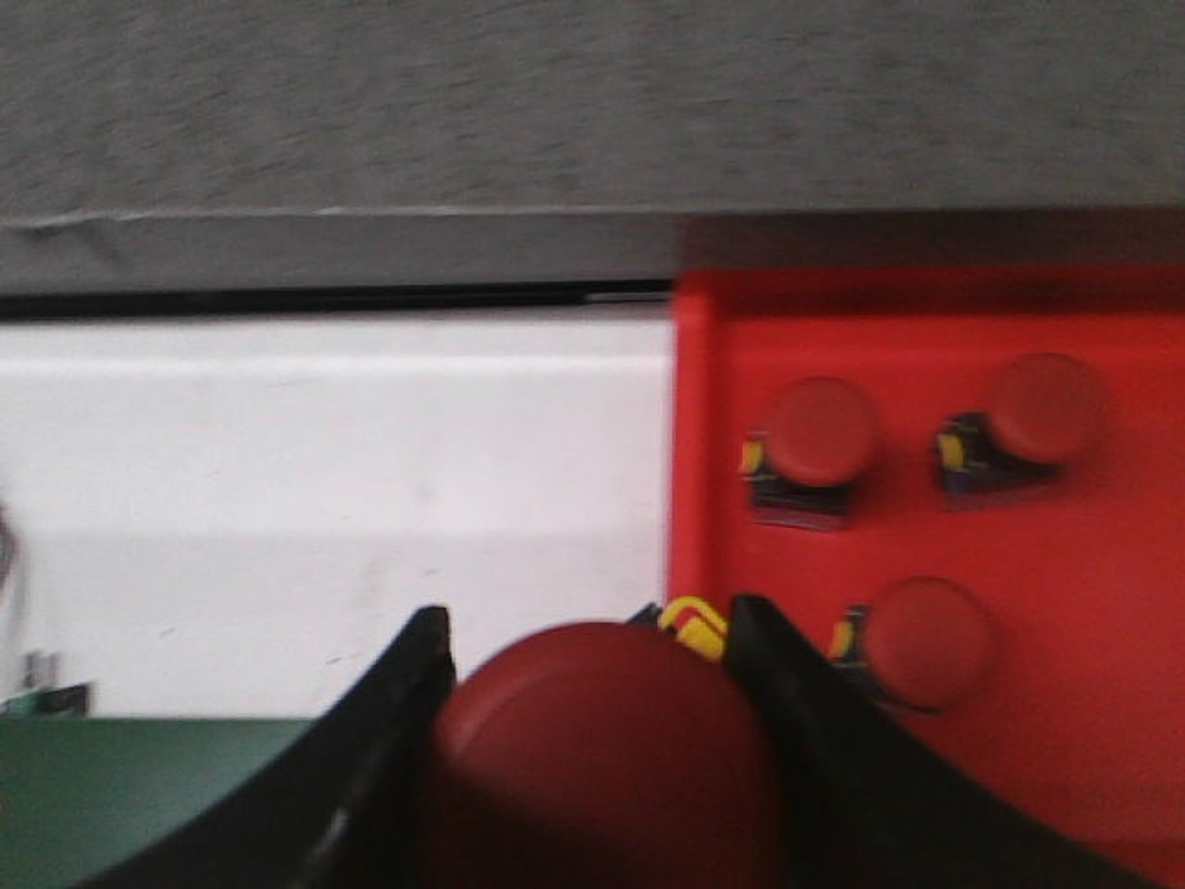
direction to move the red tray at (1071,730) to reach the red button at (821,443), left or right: left
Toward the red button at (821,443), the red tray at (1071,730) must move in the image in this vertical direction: up.
